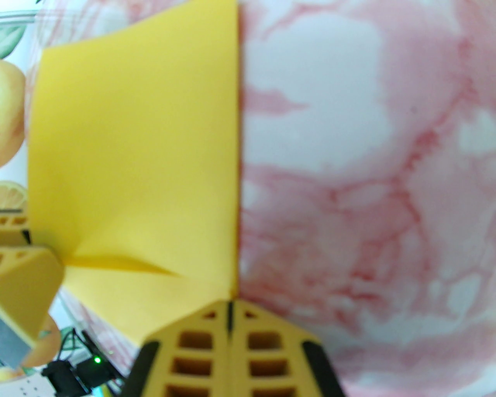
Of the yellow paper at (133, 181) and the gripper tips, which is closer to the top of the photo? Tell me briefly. The yellow paper at (133, 181) is nearer the top of the photo than the gripper tips.
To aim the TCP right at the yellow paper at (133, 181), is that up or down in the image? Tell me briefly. Up, as the camera sees it.
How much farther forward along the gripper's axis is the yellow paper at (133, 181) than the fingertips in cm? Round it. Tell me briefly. Approx. 3 centimetres.
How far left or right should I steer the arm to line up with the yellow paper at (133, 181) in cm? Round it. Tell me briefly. 4 centimetres to the left, approximately.
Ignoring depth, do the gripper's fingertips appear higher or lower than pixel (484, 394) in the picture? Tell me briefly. In the picture, the gripper's fingertips appear higher than pixel (484, 394).
